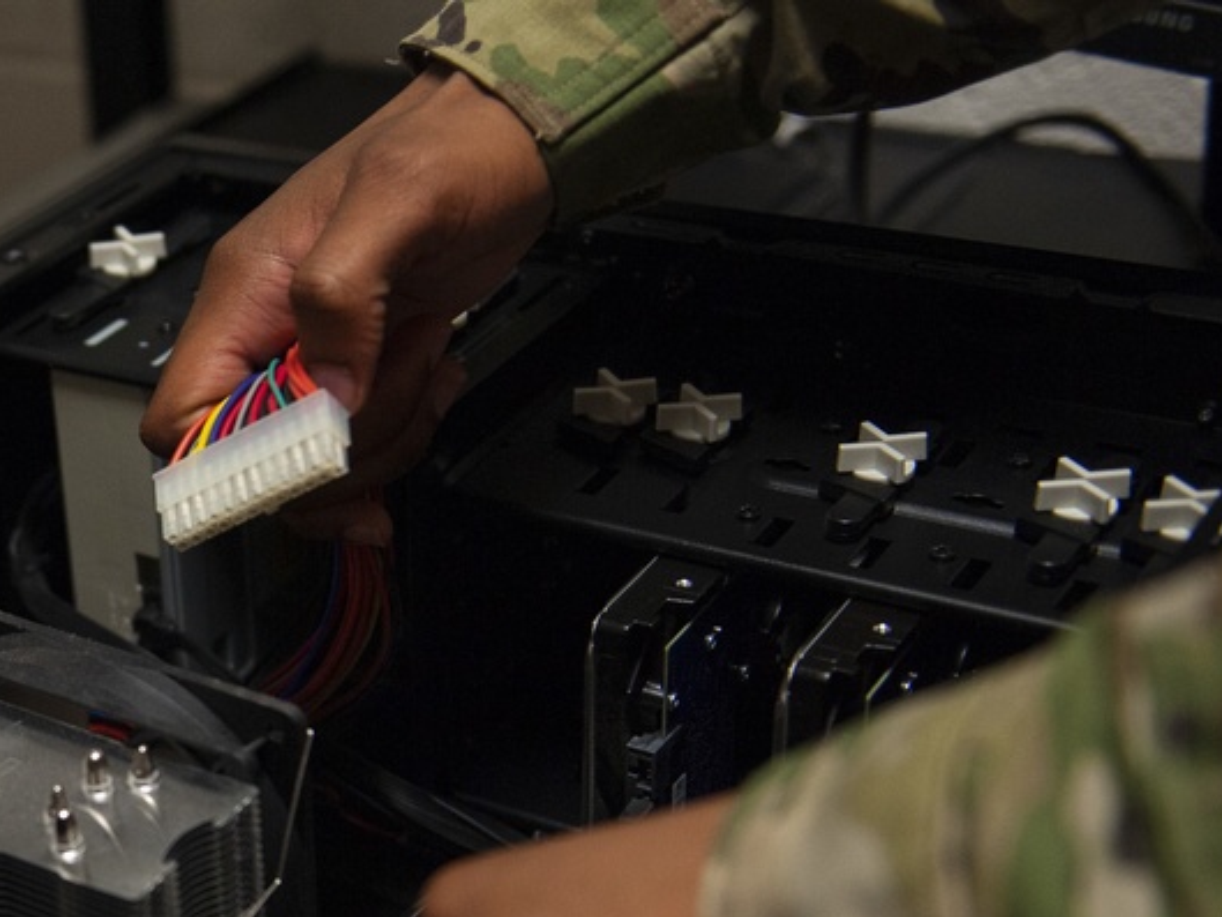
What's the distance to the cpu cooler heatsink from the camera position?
74.7 cm

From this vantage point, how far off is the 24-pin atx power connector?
83.8 cm

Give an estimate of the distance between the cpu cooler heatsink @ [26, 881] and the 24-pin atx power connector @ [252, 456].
14.6 cm

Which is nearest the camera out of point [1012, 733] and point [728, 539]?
Point [1012, 733]

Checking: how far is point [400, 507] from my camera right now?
91.0 cm

